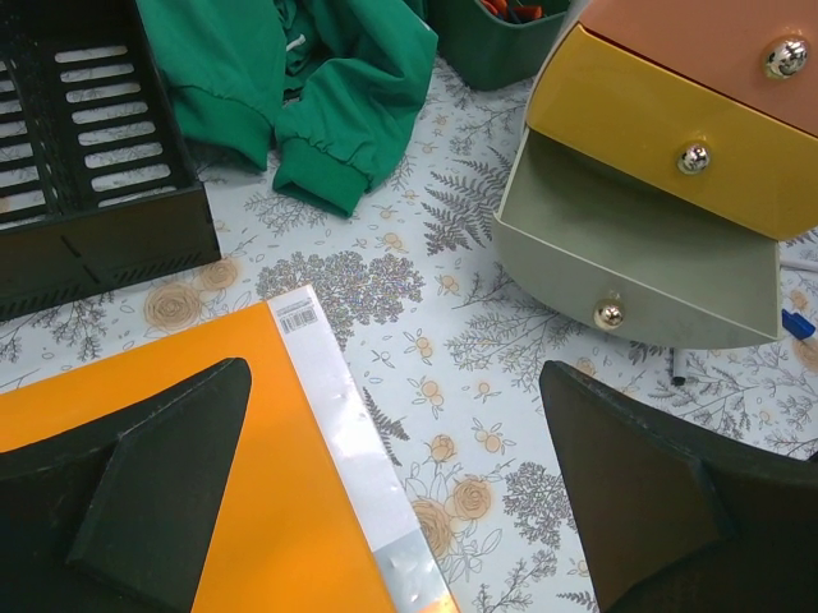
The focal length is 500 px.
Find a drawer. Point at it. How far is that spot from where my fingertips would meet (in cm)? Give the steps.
Where the fingertips would meet: at (394, 371), depth: about 14.9 cm
Drawer: at (603, 101), depth: about 33.6 cm
Forward = object depth - fingertip depth = 33.6 - 14.9 = 18.7 cm
Right of the fingertips: about 14.0 cm
Down from the fingertips: about -16.0 cm
Distance = sqrt(forward^2 + right^2 + down^2) = sqrt(18.7^2 + 14.0^2 + (-16.0)^2) = 28.3 cm
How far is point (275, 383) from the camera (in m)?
0.34
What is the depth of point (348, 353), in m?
0.38
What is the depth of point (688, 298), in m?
0.41
